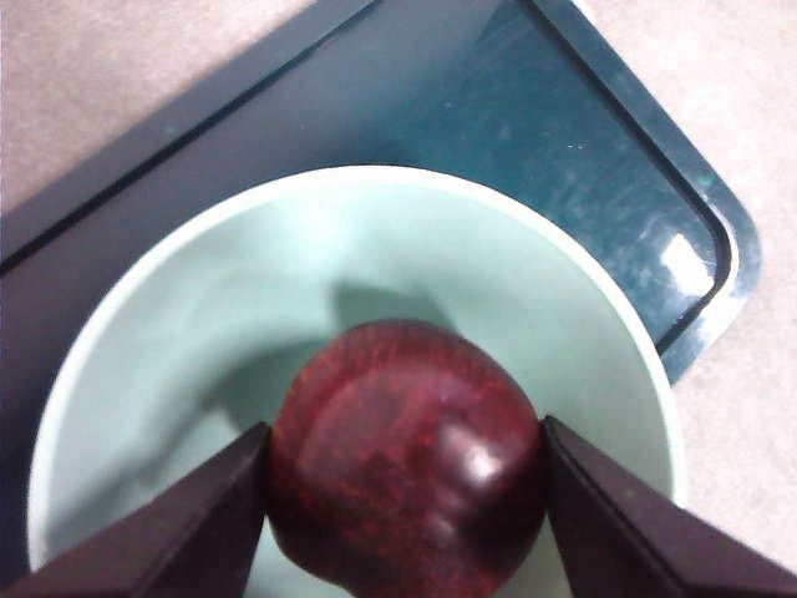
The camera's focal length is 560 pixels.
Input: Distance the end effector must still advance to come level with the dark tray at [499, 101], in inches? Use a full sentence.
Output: The dark tray at [499, 101] lies ahead of the gripper tips, along the gripper axis, by 4in.
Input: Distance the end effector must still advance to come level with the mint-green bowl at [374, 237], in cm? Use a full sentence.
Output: For the fingertips to be even with the mint-green bowl at [374, 237], the arm must advance 3cm.
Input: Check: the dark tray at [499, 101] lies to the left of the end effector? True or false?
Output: false
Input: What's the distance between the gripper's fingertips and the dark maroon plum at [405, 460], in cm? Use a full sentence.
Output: The dark maroon plum at [405, 460] sits 3cm from the gripper's fingertips.
